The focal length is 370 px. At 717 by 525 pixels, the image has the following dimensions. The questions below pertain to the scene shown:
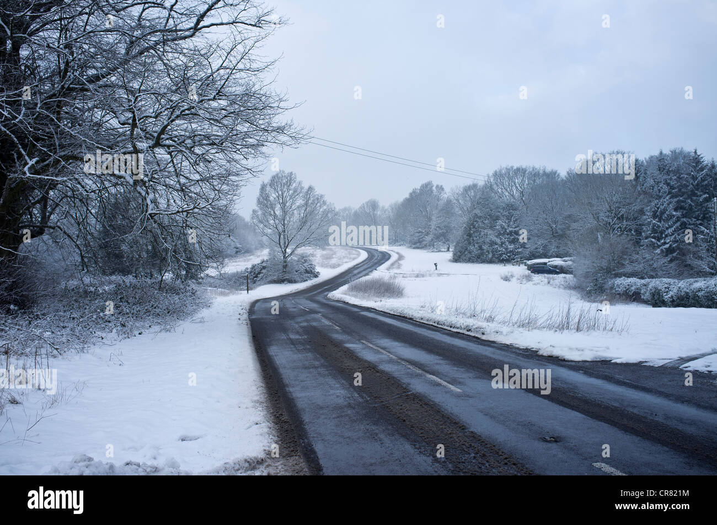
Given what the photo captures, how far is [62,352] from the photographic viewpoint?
7.53m

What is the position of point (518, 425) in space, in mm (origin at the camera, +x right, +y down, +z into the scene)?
(1957, 2001, 4586)

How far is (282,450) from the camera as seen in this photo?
4188 millimetres

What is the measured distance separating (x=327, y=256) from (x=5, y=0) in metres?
61.7

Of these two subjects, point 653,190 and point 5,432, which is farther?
point 653,190

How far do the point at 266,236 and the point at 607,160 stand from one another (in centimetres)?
4199

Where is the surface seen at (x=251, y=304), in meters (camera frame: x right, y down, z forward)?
(-6.82, 2.66, 23.78)

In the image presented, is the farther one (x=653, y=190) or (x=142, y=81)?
(x=653, y=190)

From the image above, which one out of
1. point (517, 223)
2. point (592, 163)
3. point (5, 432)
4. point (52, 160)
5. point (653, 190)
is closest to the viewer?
point (5, 432)

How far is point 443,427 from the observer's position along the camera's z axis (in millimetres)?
4578

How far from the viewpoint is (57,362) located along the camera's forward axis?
23.0 feet

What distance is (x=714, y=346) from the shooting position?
320 inches

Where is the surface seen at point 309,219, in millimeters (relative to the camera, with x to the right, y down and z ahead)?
(-5656, -4929, 42875)

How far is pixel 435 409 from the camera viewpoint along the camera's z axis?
17.0 feet

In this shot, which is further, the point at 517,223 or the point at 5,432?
the point at 517,223

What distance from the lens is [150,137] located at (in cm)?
991

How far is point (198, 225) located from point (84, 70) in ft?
14.4

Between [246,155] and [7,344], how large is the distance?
698 cm

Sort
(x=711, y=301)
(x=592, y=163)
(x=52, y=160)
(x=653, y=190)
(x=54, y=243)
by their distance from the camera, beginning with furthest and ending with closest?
(x=592, y=163) → (x=653, y=190) → (x=711, y=301) → (x=54, y=243) → (x=52, y=160)

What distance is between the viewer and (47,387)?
5.70m

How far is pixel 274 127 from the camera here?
10789mm

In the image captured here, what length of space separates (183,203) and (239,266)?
42.0 m

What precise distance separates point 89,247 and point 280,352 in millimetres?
5998
